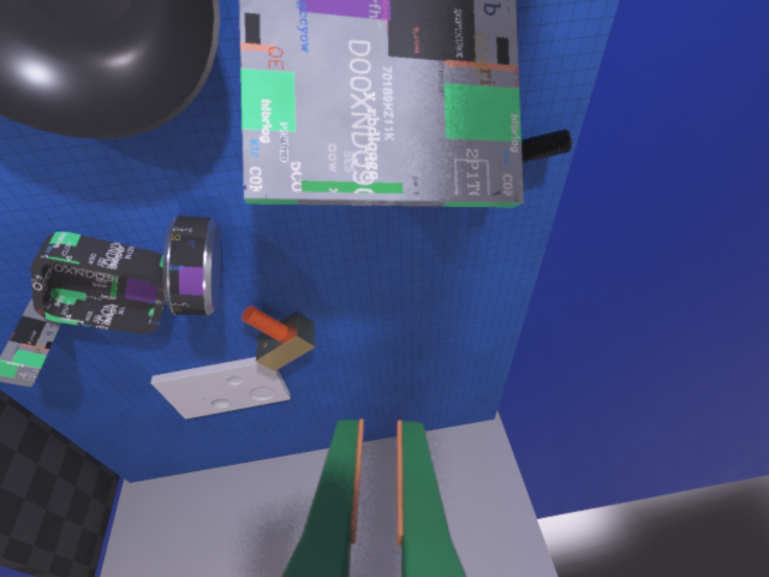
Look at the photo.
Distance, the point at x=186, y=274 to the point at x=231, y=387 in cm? 28.4 cm
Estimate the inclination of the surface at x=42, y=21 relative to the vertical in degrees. 84 deg
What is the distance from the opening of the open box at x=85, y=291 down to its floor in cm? 2.6 cm
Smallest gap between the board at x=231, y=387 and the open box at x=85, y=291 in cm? 11.7 cm
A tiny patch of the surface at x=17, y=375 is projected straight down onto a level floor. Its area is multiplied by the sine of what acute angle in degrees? 90 deg
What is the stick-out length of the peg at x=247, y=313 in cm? 5.0 cm
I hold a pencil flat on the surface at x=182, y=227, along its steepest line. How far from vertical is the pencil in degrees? 0 deg
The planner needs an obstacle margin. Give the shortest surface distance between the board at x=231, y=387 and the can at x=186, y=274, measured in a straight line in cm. 16.1 cm
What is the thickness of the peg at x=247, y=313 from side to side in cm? 1.9 cm
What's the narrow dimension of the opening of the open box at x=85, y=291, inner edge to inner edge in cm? 7.2 cm
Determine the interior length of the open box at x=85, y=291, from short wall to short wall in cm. 8.9 cm
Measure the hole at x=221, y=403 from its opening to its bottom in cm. 0.7 cm
